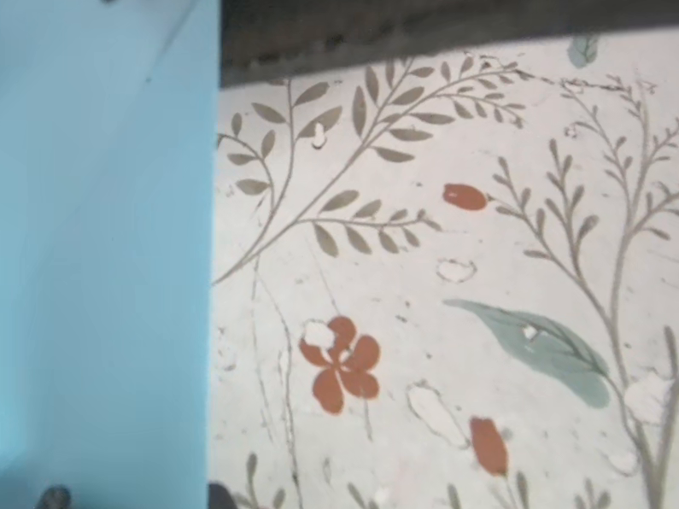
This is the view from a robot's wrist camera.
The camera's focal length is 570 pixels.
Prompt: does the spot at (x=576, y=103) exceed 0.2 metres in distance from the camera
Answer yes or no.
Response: no

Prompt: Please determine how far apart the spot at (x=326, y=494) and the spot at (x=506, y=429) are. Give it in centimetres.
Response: 3.8

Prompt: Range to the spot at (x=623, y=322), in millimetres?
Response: 146

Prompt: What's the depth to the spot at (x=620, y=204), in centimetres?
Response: 15.8

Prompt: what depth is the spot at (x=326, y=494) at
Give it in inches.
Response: 4.5

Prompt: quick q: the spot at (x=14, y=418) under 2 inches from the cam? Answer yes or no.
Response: no

